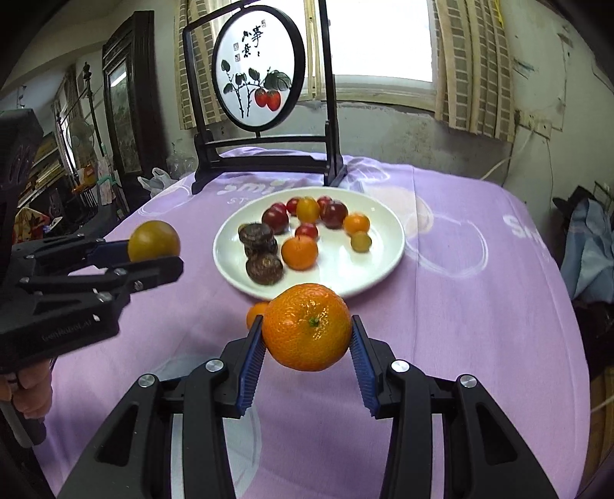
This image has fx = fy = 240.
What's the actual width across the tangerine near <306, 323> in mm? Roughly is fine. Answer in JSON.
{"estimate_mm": 40}

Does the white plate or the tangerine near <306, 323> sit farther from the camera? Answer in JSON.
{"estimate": "white plate"}

